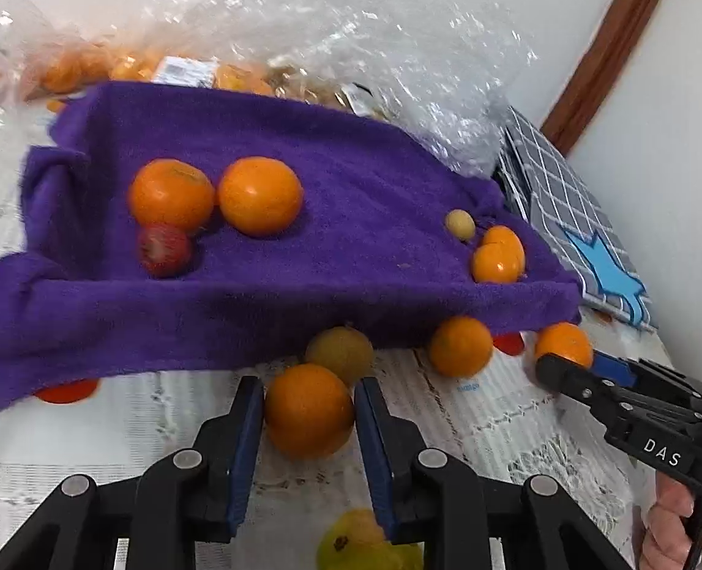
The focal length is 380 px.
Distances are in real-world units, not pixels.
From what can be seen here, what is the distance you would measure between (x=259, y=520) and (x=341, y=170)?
0.804 ft

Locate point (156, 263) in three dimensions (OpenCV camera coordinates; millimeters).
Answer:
(-79, -9, 140)

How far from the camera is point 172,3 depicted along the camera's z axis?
27.2cm

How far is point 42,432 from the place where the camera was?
8.6cm

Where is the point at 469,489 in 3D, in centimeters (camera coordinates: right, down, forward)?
(2.6, 4.2, 6.7)

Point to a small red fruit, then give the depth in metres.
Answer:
(164, 251), 0.141 metres

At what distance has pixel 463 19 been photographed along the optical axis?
258mm

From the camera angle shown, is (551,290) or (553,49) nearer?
(551,290)

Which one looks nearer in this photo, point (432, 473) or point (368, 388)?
point (432, 473)

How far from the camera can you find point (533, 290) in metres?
0.216

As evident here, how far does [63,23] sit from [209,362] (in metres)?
0.427

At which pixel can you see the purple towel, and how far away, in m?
(314,186), 0.253 m

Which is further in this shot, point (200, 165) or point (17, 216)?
point (200, 165)

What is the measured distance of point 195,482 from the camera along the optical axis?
6.7 cm

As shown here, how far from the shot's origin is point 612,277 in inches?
14.35

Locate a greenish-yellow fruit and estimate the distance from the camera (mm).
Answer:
[340, 351], 141 mm

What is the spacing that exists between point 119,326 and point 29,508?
71mm

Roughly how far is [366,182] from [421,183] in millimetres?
78

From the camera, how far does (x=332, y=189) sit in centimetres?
25.9

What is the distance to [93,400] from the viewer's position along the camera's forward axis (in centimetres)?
10.4
